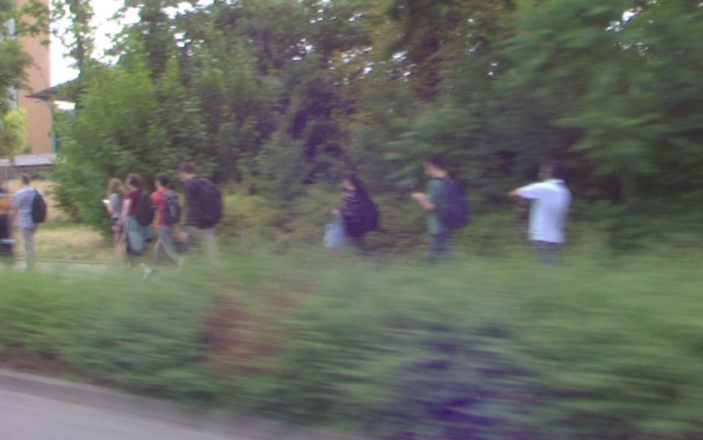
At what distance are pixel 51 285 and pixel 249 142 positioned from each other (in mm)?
14674

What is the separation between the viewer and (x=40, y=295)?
22.3 feet

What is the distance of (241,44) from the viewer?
24.9 m

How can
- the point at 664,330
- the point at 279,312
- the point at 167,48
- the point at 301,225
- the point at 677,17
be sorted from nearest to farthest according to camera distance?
the point at 664,330 → the point at 279,312 → the point at 677,17 → the point at 301,225 → the point at 167,48

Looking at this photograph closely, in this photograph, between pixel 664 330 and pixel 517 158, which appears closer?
pixel 664 330

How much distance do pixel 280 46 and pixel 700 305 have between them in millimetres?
24114

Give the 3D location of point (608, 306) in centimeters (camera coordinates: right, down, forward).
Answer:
(155, 50, 468)

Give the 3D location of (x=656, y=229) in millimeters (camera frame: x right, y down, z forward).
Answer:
(3970, 119, 10085)

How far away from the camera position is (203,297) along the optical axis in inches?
233

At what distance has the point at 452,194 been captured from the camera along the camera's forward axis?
29.3ft

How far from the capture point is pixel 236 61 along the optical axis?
82.5 feet

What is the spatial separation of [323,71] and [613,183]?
1843 cm

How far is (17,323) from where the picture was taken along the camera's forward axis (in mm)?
6750

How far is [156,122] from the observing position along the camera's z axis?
19.5m

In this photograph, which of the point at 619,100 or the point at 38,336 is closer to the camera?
the point at 38,336

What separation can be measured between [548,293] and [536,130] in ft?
21.7

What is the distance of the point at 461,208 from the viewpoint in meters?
8.88

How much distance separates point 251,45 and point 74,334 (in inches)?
849

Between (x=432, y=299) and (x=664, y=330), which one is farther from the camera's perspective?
(x=432, y=299)

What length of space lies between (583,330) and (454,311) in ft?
2.72

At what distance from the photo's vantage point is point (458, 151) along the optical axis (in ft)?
38.6

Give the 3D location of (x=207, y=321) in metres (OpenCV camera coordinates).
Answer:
(-1.06, 0.71, 5.64)

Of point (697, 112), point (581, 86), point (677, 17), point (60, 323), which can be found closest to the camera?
point (60, 323)
